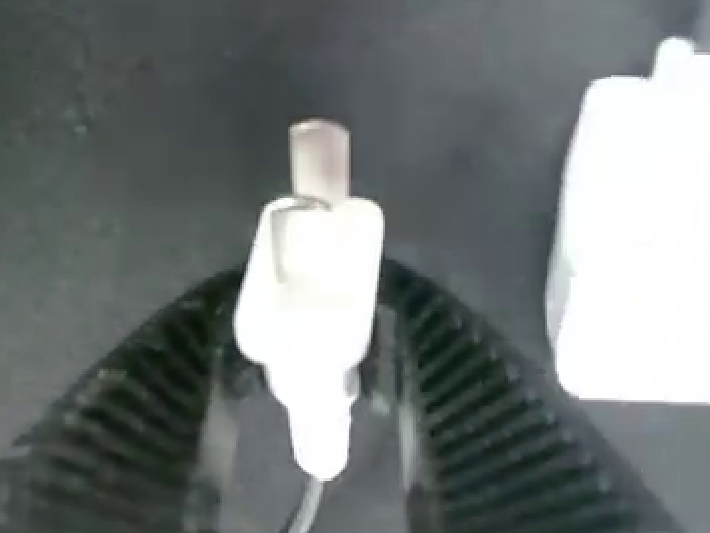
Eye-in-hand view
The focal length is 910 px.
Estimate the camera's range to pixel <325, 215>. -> 0.117 metres
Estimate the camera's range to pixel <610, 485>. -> 0.090 metres
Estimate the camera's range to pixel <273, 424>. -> 0.188 metres
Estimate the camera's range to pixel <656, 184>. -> 0.127 metres
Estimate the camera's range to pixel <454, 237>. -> 0.156 metres
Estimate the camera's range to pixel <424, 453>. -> 0.098 metres
